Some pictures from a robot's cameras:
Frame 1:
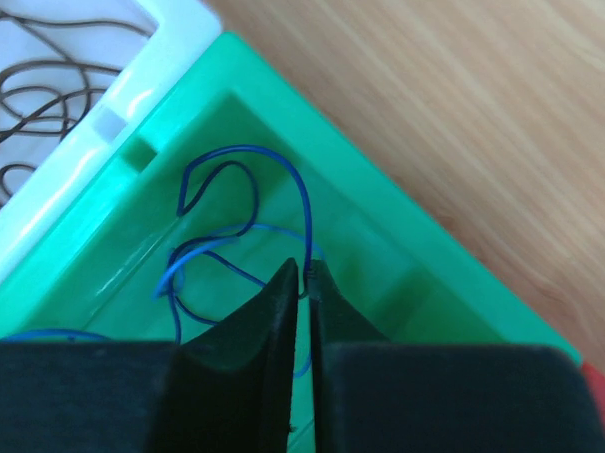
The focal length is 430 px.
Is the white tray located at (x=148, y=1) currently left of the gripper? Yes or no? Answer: yes
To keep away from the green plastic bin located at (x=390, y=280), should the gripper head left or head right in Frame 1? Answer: left
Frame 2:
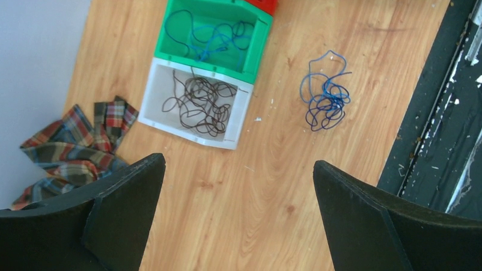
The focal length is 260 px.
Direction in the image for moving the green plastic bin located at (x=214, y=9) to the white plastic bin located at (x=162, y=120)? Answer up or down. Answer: down
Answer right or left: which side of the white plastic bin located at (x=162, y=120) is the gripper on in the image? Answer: right
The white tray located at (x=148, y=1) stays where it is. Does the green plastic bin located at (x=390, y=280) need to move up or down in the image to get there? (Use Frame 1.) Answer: up
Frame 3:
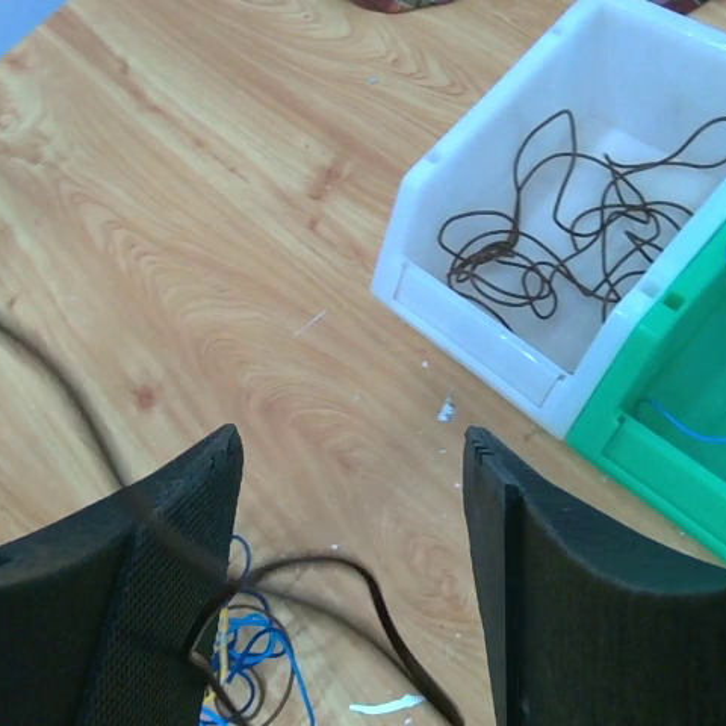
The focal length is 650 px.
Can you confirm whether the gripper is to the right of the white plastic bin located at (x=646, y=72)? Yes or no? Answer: no
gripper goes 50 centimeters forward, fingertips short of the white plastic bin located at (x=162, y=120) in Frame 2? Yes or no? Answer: no
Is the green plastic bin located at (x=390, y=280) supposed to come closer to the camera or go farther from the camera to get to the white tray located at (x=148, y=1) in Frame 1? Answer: closer
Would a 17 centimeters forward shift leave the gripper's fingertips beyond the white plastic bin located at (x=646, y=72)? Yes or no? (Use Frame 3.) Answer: no
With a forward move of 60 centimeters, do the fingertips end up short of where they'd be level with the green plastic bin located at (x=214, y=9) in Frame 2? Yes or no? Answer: no
